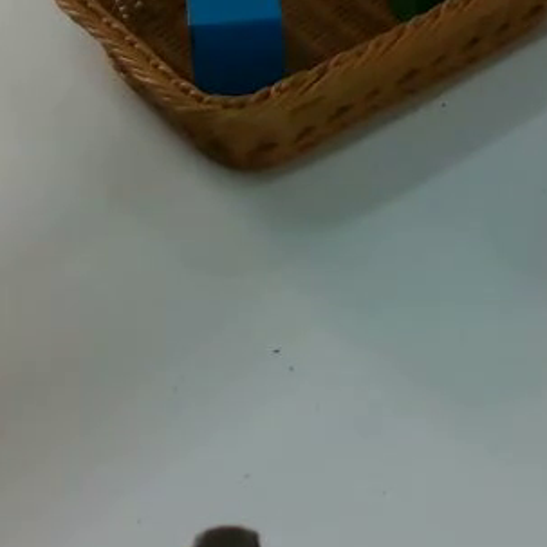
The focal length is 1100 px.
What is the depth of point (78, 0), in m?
0.59
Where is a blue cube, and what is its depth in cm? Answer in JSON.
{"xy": [231, 8], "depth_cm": 58.9}
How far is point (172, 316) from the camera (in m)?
0.52
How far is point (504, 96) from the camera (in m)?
0.63
